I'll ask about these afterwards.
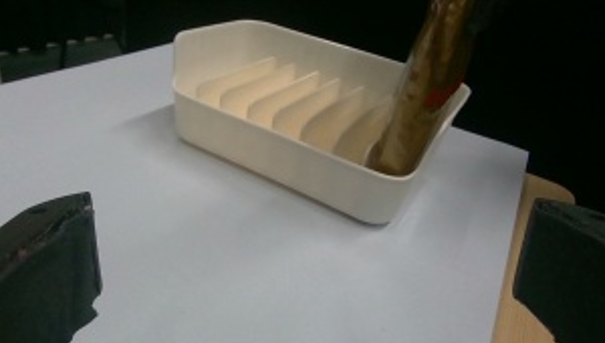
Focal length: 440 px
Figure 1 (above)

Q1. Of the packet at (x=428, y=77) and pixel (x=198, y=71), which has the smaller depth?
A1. the packet at (x=428, y=77)

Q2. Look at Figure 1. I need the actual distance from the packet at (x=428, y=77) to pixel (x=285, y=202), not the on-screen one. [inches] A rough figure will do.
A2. 5 inches

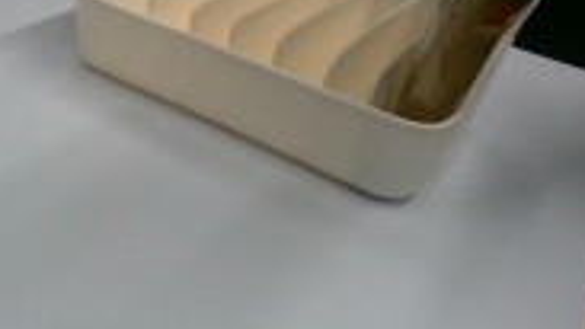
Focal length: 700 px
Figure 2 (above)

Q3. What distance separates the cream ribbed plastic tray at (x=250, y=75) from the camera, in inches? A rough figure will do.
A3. 13 inches

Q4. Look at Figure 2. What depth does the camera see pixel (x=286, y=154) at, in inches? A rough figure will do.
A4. 14 inches

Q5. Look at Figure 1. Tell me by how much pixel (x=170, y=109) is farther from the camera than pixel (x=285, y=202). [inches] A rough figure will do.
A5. 4 inches

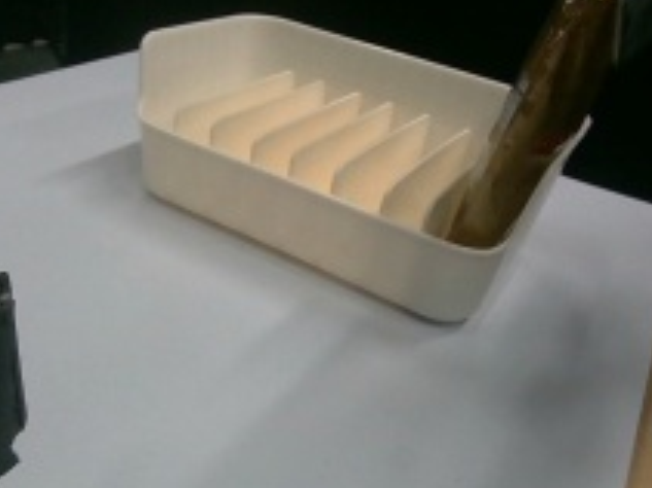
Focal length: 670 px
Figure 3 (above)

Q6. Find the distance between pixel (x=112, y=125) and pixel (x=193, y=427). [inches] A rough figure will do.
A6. 12 inches

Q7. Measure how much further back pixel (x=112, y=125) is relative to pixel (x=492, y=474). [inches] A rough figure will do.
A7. 9 inches

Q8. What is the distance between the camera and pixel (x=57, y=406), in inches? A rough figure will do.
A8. 10 inches

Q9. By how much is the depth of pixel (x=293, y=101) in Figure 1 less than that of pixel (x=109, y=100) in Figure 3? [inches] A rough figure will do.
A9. 7 inches

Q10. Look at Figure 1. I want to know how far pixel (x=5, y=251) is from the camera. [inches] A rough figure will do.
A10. 2 inches

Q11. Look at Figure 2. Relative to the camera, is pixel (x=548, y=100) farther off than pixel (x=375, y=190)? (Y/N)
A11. Y

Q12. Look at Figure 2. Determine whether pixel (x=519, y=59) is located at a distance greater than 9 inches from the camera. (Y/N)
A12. Y

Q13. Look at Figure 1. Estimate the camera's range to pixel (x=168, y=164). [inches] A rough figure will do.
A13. 14 inches

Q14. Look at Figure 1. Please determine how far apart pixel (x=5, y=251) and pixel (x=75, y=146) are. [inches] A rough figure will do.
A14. 13 inches

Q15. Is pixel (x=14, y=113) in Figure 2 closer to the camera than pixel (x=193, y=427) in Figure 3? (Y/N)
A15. N

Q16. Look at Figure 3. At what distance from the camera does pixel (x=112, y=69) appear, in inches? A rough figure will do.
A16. 24 inches

